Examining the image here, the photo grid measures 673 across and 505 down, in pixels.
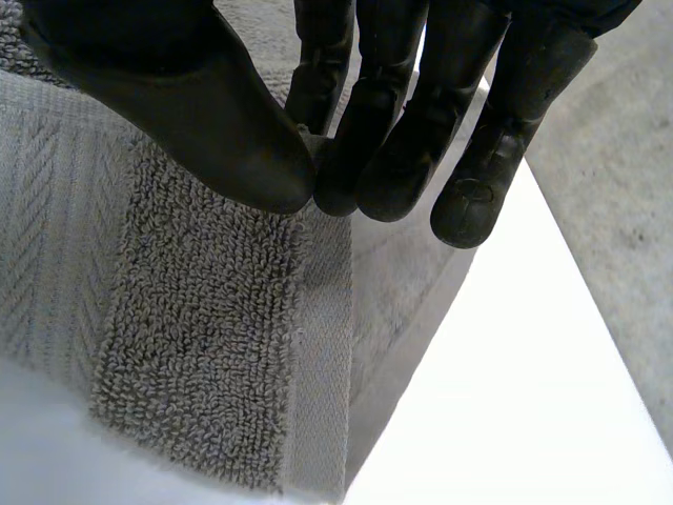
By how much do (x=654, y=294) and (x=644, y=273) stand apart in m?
0.03

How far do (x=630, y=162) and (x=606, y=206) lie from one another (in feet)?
0.19

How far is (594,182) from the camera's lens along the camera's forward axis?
1.745ft

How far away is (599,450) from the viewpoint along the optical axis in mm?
385

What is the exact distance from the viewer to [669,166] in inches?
18.85

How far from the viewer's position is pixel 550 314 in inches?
16.49

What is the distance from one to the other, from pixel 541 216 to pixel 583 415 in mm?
235

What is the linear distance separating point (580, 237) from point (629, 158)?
0.11m

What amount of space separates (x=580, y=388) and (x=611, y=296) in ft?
0.57

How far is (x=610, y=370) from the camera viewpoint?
463mm

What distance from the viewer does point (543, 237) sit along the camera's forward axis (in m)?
0.49

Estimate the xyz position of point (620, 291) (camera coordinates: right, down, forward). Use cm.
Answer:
(35.9, 5.4, 51.2)

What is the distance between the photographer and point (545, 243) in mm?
484

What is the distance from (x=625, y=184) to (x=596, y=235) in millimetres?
69

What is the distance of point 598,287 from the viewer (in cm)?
52.9

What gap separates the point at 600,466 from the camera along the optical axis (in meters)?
0.38

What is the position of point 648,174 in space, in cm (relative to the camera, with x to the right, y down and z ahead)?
(37.9, -9.0, 49.2)

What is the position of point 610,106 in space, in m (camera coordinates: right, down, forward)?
(0.352, -0.180, 0.520)
